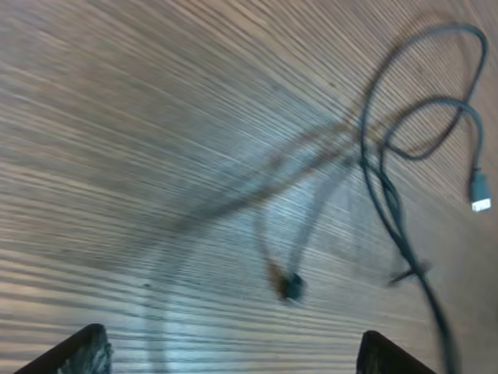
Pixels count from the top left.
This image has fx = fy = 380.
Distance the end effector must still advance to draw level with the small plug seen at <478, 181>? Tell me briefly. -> The small plug seen at <478, 181>: 25.8 cm.
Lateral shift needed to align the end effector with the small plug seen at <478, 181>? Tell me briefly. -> Just about 22.4 cm right.
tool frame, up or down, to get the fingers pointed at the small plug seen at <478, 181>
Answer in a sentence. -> Shift down.
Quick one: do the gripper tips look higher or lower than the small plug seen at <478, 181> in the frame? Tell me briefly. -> In the frame, the gripper tips appear lower than the small plug seen at <478, 181>.
